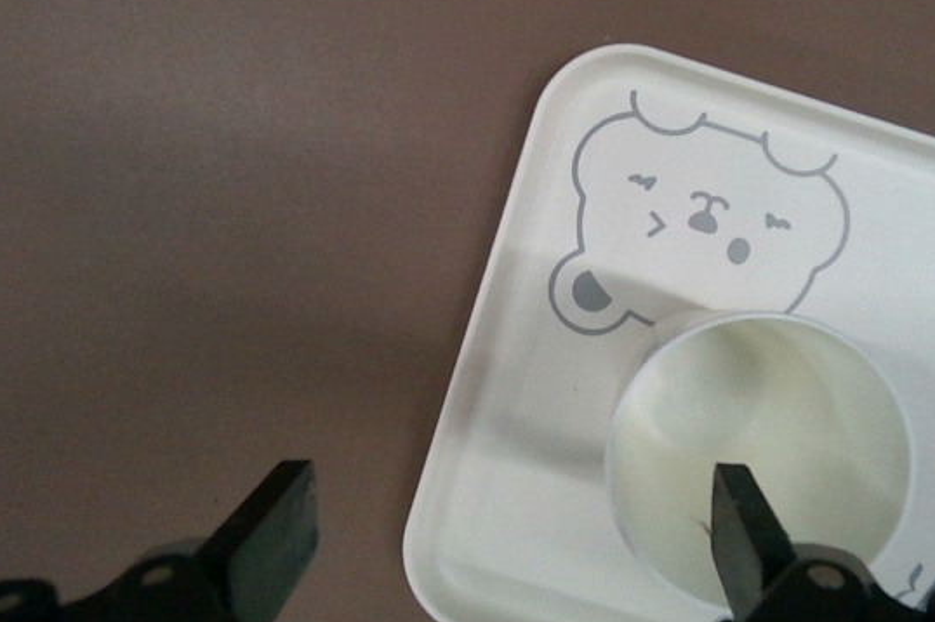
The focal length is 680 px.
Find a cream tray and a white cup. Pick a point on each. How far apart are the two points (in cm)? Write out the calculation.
Cream tray: at (499, 324), depth ~ 24.7 cm
White cup: at (762, 431), depth ~ 24.3 cm
Gap in the image plane ~ 10.3 cm
Depth gap = 24.7 - 24.3 = 0.4 cm
Straight-line distance = sqrt(gap in the image plane**2 + depth gap**2) = sqrt(10.3**2 + 0.4**2) = 10.3 cm
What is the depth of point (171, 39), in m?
0.252
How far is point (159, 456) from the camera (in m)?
0.256
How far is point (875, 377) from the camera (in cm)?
18.3
